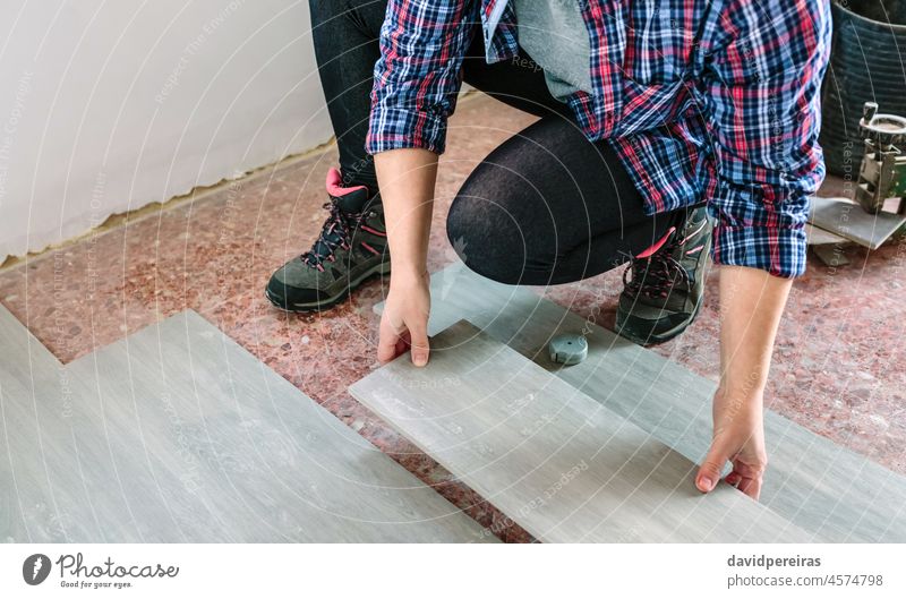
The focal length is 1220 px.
The grey vinyl plank at (554, 450) measures 0.5 feet across.
The hiking boot at (335, 253) measures 0.3 feet across.
Measured point to point, the hiking boot at (335, 253) and the grey vinyl plank at (554, 450) are 1.6 feet apart.
